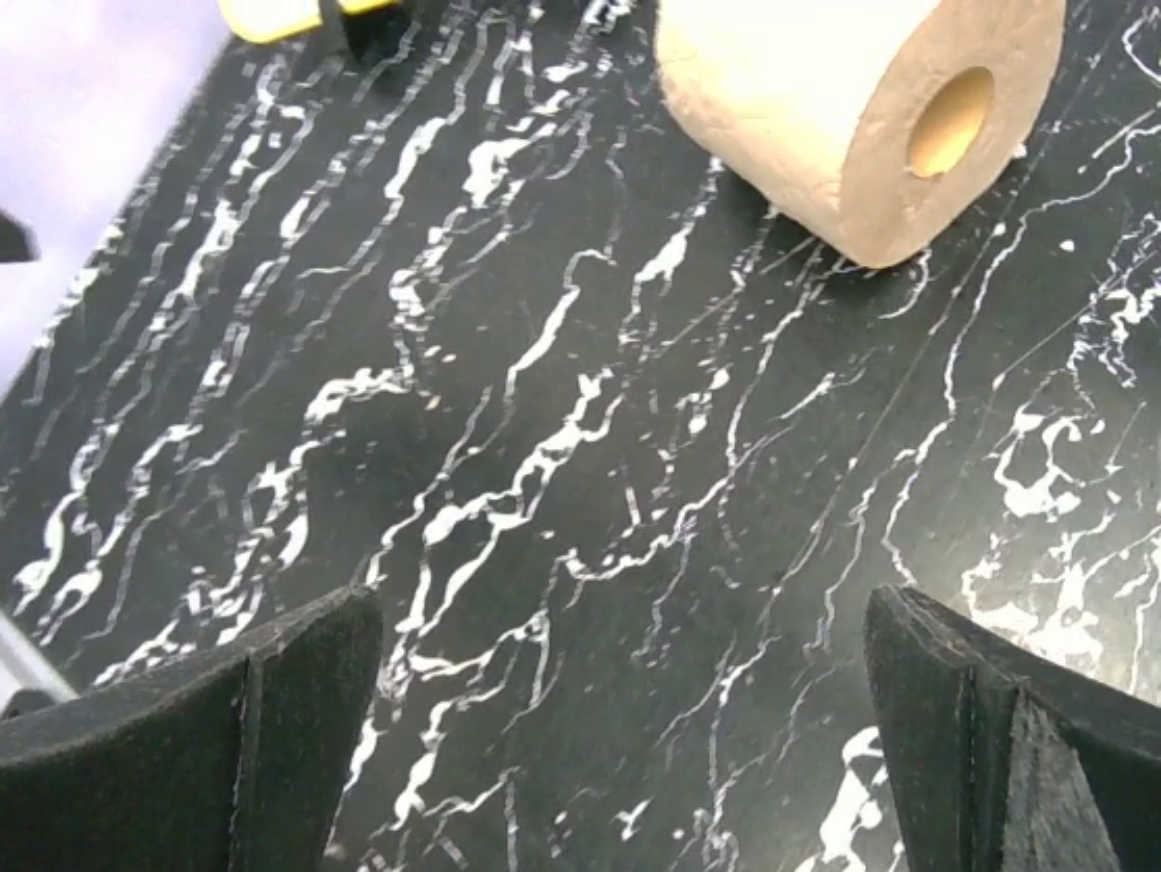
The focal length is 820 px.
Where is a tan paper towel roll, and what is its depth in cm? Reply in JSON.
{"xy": [870, 113], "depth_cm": 25.6}
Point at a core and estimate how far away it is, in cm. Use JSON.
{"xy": [945, 130], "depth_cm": 29.4}
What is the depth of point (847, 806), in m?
0.297
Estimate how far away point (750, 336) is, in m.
0.355
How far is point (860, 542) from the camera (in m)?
0.318
